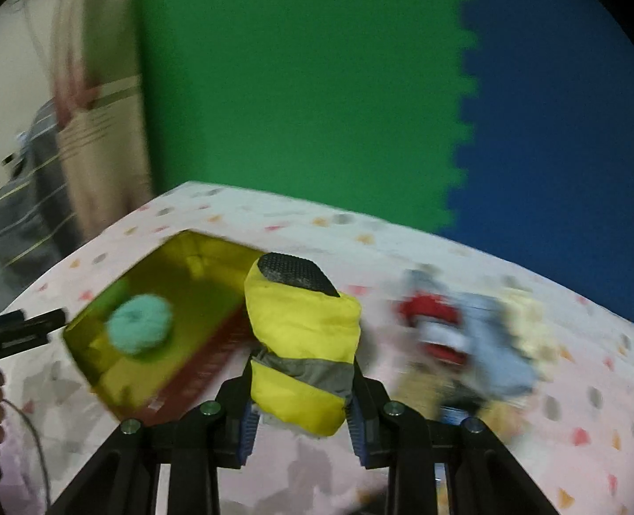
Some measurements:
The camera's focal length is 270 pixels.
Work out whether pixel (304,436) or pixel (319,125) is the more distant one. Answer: Pixel (319,125)
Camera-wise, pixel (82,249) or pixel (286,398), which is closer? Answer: Pixel (286,398)
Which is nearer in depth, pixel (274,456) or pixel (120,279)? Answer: Pixel (274,456)
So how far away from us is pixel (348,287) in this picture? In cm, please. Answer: Approx. 32.8 centimeters
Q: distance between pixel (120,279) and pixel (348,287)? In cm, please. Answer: Approx. 28.7 centimeters
